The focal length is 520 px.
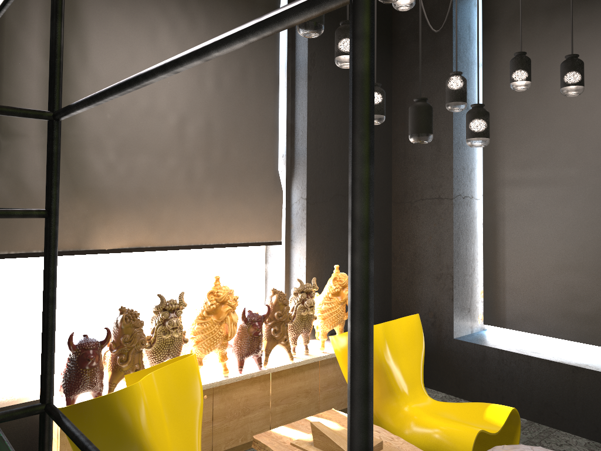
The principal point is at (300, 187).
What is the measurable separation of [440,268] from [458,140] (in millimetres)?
1146

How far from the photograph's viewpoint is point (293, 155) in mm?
4471

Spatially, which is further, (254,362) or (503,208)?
(503,208)

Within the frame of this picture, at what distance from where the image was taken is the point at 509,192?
181 inches

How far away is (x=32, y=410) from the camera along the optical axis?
58 cm

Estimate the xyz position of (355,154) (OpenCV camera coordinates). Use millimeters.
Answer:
(25, -15, 236)

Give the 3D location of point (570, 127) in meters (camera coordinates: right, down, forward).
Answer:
(2.20, -0.49, 4.22)

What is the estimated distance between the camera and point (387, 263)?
4987 mm

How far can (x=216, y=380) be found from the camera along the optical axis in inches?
128

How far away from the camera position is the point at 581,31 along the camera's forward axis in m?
4.18

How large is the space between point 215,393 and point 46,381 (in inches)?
114

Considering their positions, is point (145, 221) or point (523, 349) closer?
point (145, 221)

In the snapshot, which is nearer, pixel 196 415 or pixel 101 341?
pixel 196 415

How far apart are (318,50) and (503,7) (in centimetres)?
175

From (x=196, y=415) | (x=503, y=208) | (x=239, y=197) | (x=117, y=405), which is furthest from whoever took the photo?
(x=503, y=208)

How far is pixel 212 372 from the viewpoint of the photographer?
3423 millimetres

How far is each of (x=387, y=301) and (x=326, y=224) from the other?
3.63 ft

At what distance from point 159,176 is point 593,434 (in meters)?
3.54

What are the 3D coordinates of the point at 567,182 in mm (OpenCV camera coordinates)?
(2171, -40, 4225)

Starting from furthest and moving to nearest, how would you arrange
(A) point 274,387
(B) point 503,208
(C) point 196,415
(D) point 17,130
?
(B) point 503,208
(A) point 274,387
(D) point 17,130
(C) point 196,415

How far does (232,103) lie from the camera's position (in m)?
4.14

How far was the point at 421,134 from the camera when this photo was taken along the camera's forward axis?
23.4 metres

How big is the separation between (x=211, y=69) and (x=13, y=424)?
270cm
